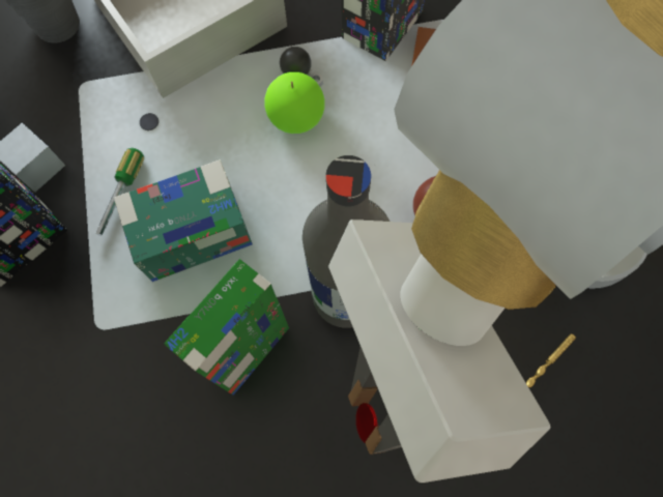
Q: Depth to the surface at (438,2), please. I need it in centimeters.
A: 82.3 centimetres
Q: Find the distance between the coin seen at (148,121) and the camera. I need it in centimeters.
A: 77.0 centimetres
Q: I need to know which of the surface at (447,54) and the box seen at (182,222) is farther from the camera.
A: the box seen at (182,222)
Q: What depth does the camera see the surface at (32,213) at? I need it in centimeters.
A: 65.9 centimetres
Q: how far away is the surface at (202,290) from the camera in this shot
I need it in centimeters.
A: 70.0 centimetres
Q: Is it more than 90 centimetres from the camera to the surface at (165,49)?
A: no
